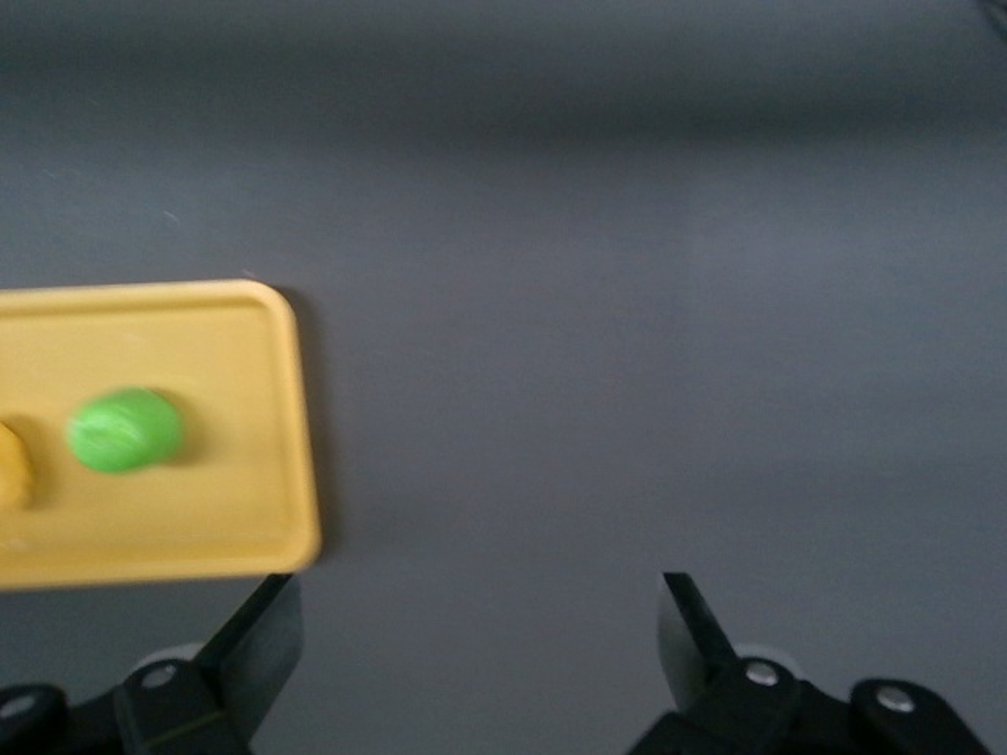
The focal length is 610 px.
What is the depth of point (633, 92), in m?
0.522
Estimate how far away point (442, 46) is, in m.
0.513
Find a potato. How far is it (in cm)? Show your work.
Pixel: (10, 467)
Edge pixels: (16, 434), (16, 508)
Span in the image = 508 - 434 = 74 px
True span ~ 6.6 cm
Distance from the camera = focal length * true span / span in the image = 610 * 6.6 / 74 = 54.4 cm
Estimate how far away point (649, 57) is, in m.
0.518
